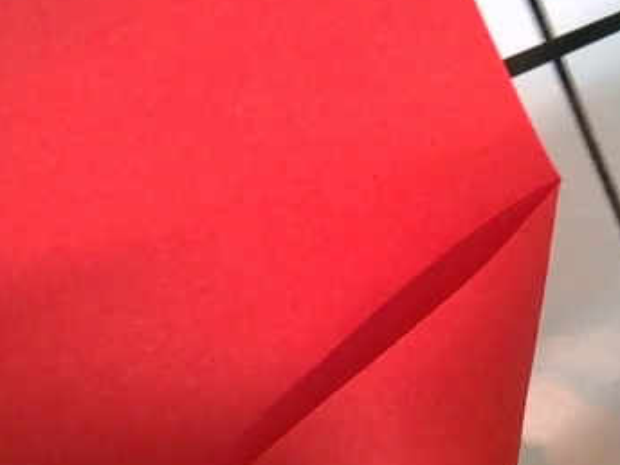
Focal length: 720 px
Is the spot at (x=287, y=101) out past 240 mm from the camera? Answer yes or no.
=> No
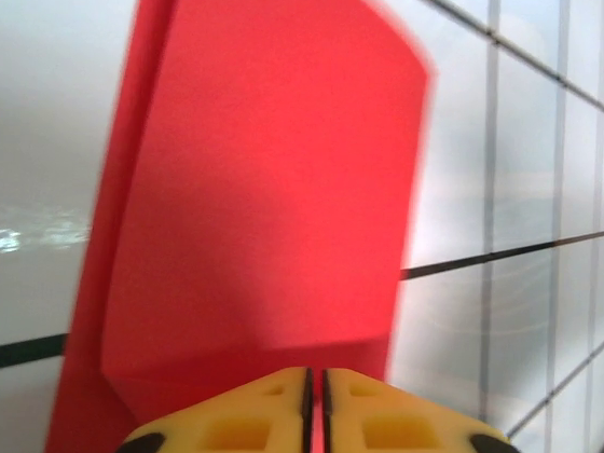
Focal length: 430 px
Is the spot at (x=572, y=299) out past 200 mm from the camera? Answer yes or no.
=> Yes
